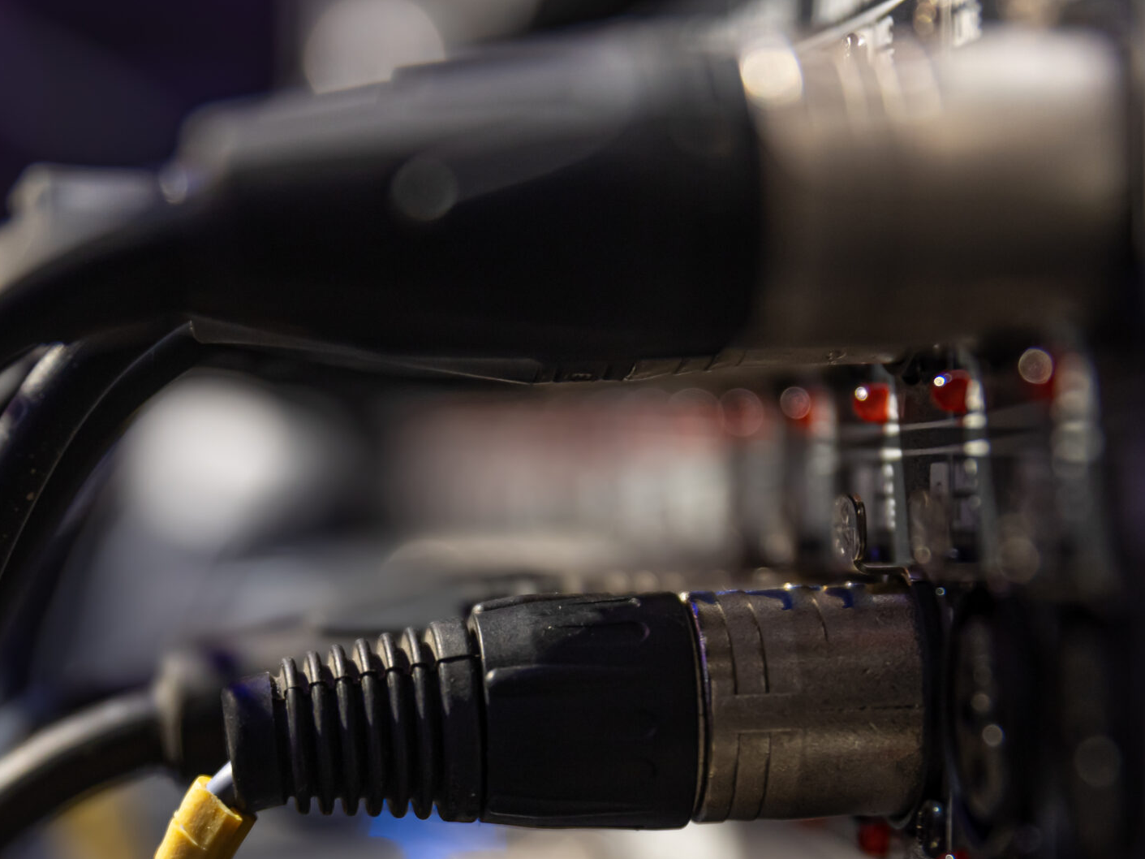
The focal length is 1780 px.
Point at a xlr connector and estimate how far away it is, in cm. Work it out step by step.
Pixel: (604, 710)
Opposite edges: (230, 735), (928, 697)
Apparent span = √((928 - 230)² + (735 - 697)²) = 699 px
Real span ≈ 5.2 cm
Depth = focal length · real span / apparent span = 1780 · 5.2 / 699 = 13.2 cm
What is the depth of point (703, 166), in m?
0.11
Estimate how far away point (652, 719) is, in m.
0.13
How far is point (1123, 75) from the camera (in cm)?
11.0
